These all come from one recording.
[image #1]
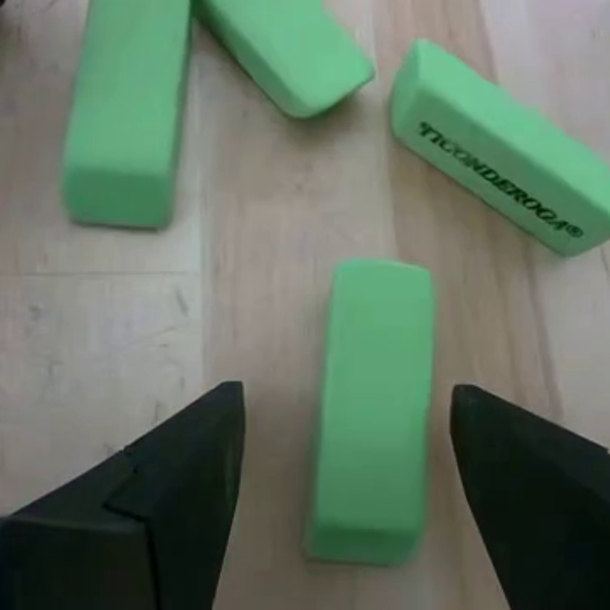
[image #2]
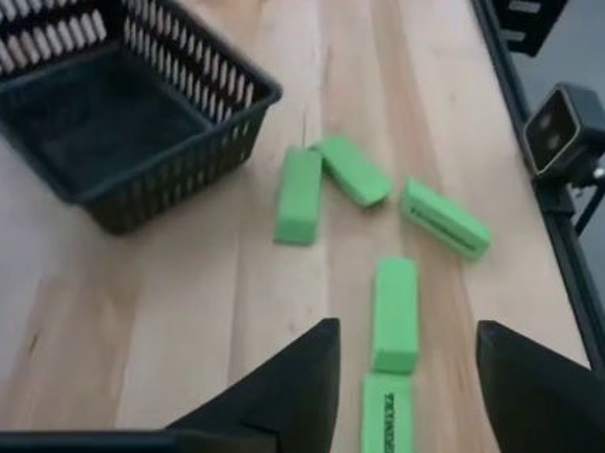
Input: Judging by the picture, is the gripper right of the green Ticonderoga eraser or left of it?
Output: left
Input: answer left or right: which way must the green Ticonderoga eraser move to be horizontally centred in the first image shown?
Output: left
